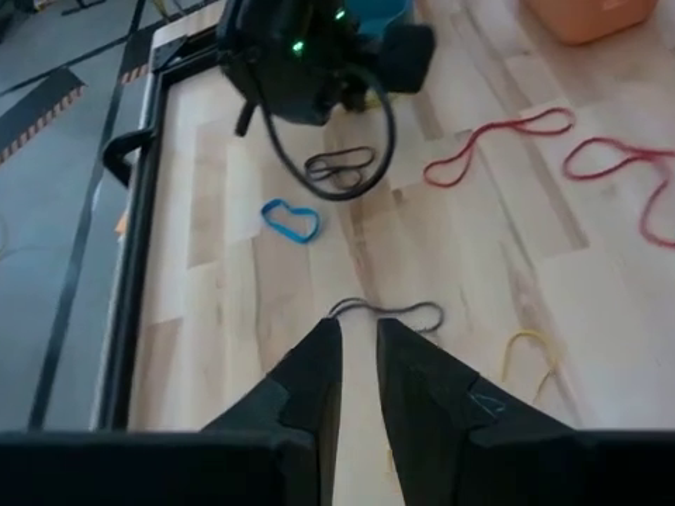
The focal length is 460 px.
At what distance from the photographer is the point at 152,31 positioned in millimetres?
2712

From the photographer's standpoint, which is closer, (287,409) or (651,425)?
(287,409)

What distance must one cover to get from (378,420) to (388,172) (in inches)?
9.09

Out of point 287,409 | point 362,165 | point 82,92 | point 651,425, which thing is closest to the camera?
point 287,409

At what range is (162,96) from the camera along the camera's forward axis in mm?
635

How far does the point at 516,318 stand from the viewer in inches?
13.18

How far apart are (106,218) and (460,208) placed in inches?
74.46

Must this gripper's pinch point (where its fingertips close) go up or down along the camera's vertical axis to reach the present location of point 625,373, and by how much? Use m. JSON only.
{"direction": "down", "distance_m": 0.057}

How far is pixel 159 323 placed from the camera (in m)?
0.44

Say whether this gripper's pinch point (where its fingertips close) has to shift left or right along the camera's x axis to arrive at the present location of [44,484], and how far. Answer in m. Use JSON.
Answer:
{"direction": "left", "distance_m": 0.029}

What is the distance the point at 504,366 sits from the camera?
1.052 feet

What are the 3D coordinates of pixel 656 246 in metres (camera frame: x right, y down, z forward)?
(0.225, -0.004, 0.330)

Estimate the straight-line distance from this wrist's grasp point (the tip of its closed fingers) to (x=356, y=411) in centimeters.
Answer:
24.6

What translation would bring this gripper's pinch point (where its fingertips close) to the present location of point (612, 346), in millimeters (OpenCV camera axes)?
(176, 42, 197)

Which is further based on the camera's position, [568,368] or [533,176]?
[533,176]

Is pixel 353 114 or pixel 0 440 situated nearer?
pixel 0 440

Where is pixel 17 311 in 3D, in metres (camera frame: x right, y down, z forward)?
(-1.318, 0.240, 1.799)

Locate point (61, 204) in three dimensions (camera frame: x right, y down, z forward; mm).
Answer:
(-1305, -229, 2081)

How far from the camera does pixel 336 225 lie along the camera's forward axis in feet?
1.41

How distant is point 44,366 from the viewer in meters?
1.60

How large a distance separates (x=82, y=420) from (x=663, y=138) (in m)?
1.66

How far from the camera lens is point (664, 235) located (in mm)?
333

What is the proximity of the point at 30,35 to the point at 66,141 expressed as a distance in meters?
1.64

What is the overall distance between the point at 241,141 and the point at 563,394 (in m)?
0.42

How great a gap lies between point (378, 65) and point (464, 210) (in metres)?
0.14

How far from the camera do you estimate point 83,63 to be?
2774 mm

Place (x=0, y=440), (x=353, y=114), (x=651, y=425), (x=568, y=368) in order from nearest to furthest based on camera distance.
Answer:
(x=0, y=440), (x=651, y=425), (x=568, y=368), (x=353, y=114)
